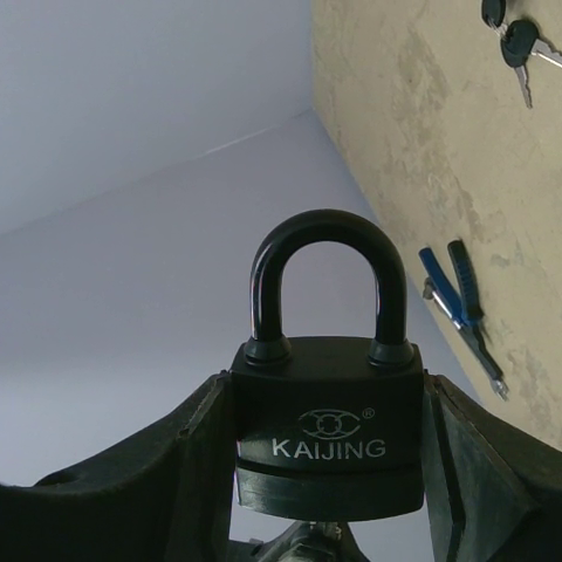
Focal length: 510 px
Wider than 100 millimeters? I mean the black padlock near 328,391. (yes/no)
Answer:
No
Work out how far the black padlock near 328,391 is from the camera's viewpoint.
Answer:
13.2 centimeters
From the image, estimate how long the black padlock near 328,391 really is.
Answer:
8.7 centimeters
